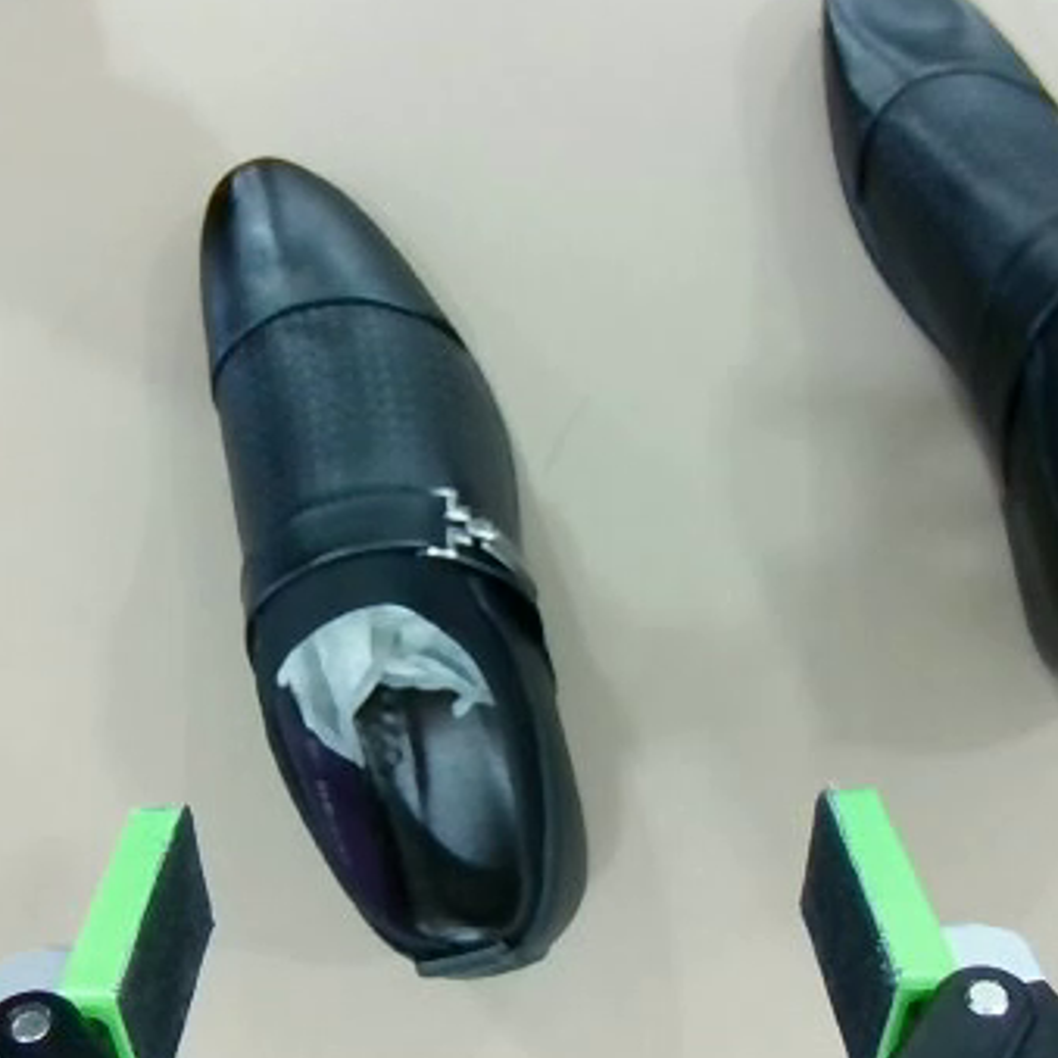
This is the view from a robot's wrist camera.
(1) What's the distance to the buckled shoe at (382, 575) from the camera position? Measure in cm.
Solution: It's about 29.5 centimetres away.
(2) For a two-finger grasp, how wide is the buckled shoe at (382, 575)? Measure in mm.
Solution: Looks like 77 millimetres.
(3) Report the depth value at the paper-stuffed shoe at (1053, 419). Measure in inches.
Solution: Its depth is about 11.1 inches.
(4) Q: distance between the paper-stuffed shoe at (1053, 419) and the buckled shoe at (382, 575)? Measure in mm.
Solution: The distance is about 186 millimetres.
